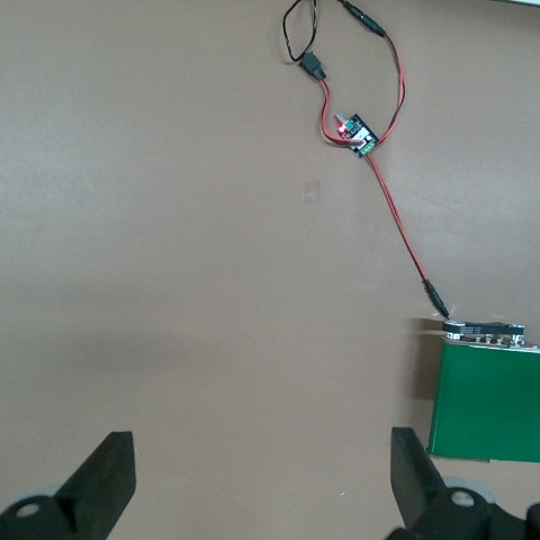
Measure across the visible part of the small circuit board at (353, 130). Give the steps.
Physical size ≈ 6.0 cm
Edge pixels: (342, 116), (370, 151)
Size in the image = √((370 − 342)² + (151 − 116)²) = 45 px
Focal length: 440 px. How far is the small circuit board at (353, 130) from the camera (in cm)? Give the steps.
Distance from the camera = focal length × physical size ÷ size in the image = 440 × 6.0 ÷ 45 = 58.7 cm
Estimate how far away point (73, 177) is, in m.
0.57
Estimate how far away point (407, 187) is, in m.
0.60
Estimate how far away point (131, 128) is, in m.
0.57
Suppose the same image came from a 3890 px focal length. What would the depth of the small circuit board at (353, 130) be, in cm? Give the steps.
Distance from the camera = focal length × physical size ÷ size in the image = 3890 × 6.0 ÷ 45 = 518.7 cm
